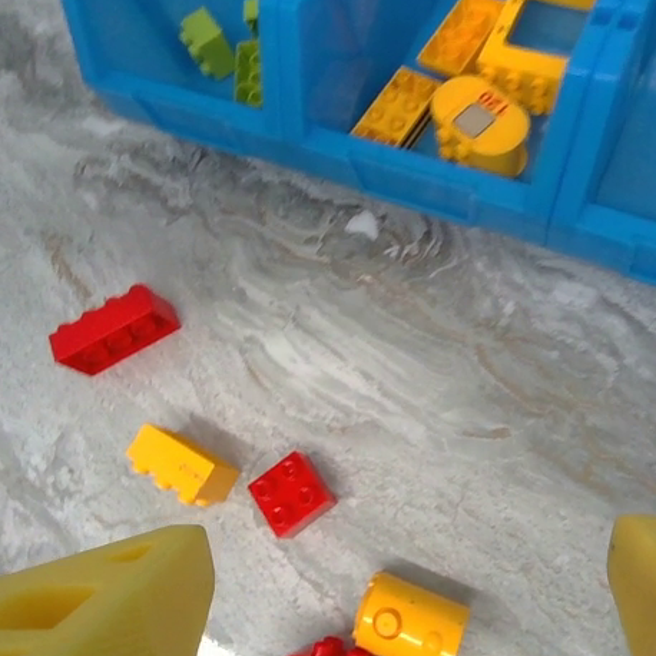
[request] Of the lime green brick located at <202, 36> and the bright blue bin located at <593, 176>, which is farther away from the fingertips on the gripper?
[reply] lime green brick
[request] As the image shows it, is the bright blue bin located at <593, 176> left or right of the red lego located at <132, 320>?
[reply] right
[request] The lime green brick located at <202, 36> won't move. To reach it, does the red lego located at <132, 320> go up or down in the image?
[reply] up
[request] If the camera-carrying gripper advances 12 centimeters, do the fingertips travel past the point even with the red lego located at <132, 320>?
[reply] nope
